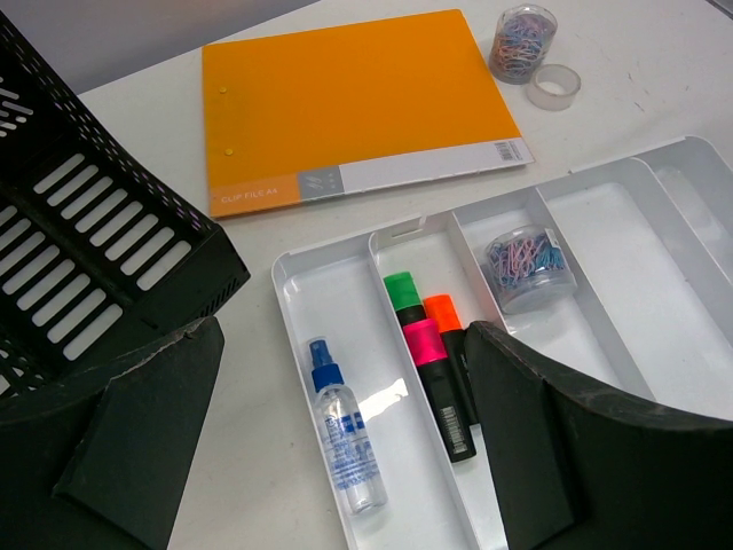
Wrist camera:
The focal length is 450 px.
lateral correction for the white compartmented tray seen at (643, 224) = right
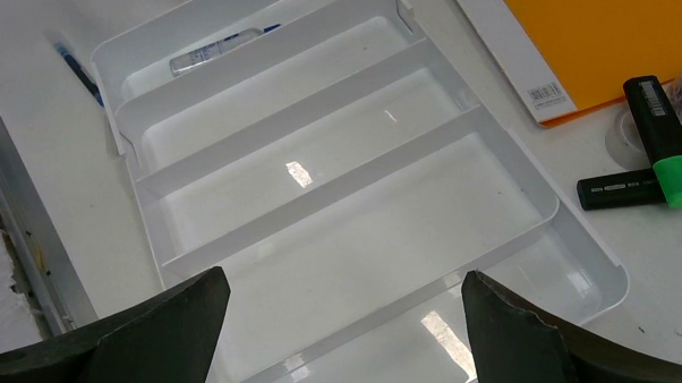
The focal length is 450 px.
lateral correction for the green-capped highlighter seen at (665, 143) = right
